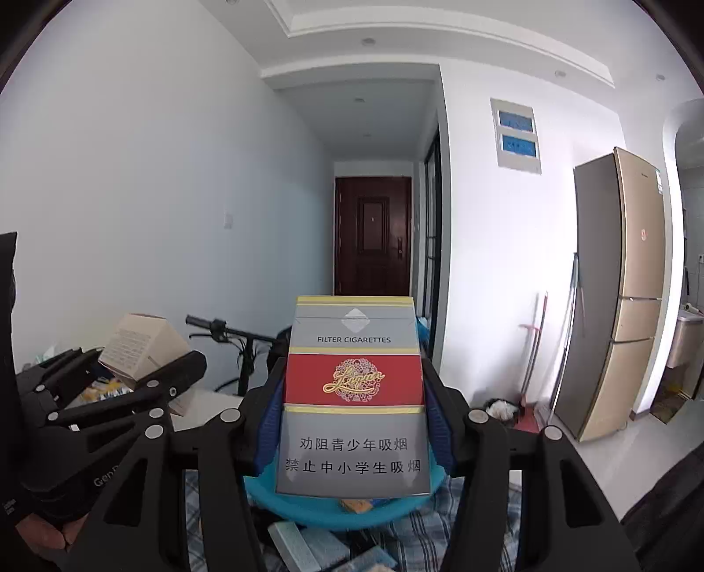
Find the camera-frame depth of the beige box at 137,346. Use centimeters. 11.5 centimeters
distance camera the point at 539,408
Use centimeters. 150.4 centimeters
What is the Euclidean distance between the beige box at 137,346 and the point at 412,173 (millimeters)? 4446 millimeters
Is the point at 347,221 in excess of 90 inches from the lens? yes
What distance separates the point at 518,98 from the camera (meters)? 1.193 meters
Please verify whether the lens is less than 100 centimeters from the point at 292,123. no
